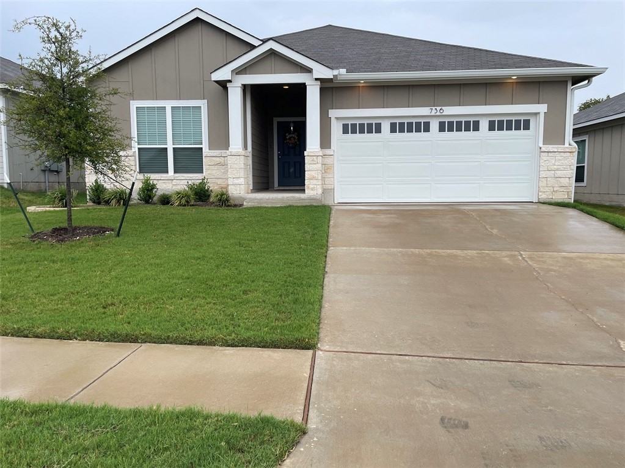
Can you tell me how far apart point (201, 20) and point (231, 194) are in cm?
500

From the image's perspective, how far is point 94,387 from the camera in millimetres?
3209

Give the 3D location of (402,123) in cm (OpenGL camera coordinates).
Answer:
(248, 305, -1247)

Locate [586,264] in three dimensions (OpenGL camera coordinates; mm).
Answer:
(3972, -442, -6543)

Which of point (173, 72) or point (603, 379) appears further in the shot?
point (173, 72)

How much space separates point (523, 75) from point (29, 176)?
53.2 ft

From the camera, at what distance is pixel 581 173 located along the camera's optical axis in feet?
56.5

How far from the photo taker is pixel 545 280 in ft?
19.3

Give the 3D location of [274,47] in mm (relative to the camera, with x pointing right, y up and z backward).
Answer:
(-950, 4671, -11328)

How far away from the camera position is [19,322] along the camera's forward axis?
4.31 m

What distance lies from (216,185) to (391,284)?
8423mm

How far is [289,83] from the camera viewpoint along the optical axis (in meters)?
11.7

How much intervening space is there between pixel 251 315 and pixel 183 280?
53.8 inches

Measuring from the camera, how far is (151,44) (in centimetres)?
1261

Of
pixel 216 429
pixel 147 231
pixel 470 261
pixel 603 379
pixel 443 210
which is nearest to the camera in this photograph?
pixel 216 429

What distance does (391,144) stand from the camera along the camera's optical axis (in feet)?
41.0

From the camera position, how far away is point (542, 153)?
12.3 m

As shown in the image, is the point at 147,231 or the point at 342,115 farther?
the point at 342,115

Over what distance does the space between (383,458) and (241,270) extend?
3681 millimetres

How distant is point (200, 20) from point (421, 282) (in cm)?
1048

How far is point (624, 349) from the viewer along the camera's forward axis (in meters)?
4.00

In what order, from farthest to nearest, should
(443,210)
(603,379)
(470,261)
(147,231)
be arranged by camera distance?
1. (443,210)
2. (147,231)
3. (470,261)
4. (603,379)

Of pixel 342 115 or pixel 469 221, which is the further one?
pixel 342 115
